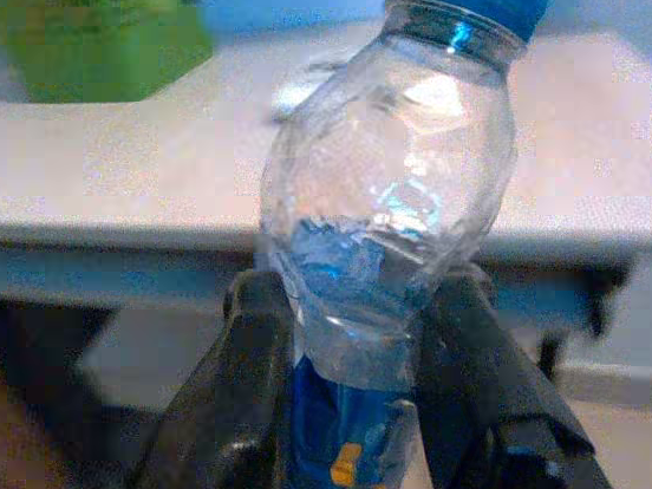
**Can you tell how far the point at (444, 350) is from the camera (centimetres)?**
about 7.1 centimetres

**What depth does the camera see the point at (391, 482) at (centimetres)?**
about 9.4 centimetres

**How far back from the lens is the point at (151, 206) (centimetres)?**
about 27.0 centimetres

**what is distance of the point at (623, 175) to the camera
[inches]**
about 9.7 inches

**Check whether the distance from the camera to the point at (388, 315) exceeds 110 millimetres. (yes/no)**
no

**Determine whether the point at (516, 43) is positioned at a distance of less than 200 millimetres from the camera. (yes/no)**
yes

